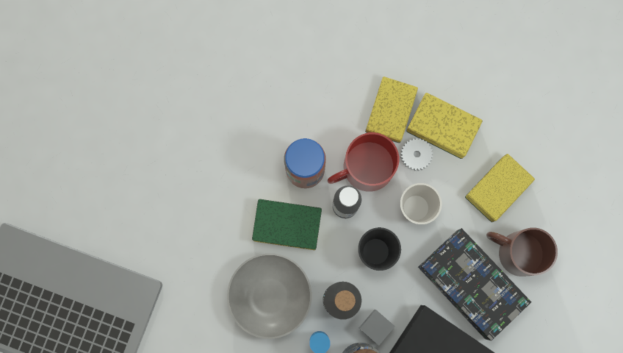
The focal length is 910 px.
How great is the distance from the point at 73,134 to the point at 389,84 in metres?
0.566

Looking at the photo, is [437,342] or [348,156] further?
[348,156]

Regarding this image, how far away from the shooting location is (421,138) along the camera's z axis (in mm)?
1612

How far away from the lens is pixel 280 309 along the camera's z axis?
5.165 feet

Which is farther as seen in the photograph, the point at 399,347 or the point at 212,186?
the point at 212,186

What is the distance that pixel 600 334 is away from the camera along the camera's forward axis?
157.4 centimetres

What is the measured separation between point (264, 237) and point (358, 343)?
9.49 inches

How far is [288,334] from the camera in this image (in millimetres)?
1573

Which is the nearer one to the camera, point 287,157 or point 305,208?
point 287,157

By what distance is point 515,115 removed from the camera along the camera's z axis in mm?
1624

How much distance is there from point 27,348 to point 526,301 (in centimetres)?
84.9

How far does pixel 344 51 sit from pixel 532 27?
34.2cm

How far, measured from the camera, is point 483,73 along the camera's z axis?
163.4 centimetres

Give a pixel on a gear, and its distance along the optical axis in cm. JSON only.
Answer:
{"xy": [422, 152], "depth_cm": 160.1}

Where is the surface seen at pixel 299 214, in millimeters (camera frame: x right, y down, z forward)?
(-21, 65, 1567)

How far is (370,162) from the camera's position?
5.276 feet

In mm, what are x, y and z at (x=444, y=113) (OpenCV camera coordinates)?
(232, -109, 1587)

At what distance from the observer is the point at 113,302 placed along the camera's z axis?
5.143 ft
